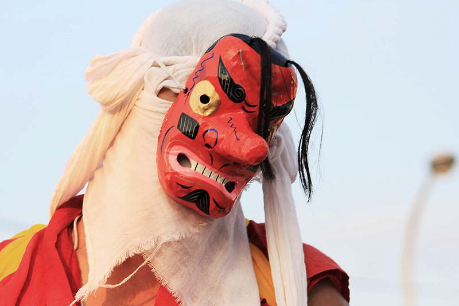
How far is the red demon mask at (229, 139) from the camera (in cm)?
289.2
